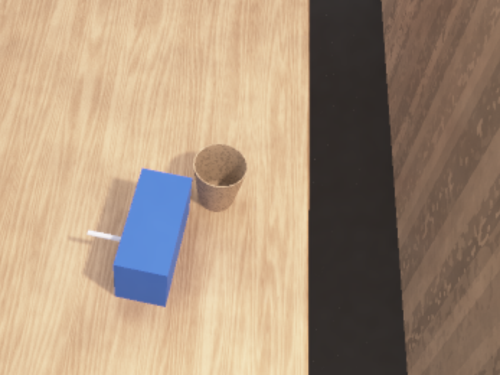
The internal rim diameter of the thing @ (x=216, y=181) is 46 millimeters.
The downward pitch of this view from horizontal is 55°.
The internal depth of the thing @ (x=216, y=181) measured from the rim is 46 millimeters.
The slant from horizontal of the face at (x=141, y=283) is 90°.
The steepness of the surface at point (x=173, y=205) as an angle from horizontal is 0°.
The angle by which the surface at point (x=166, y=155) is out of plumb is 90°.
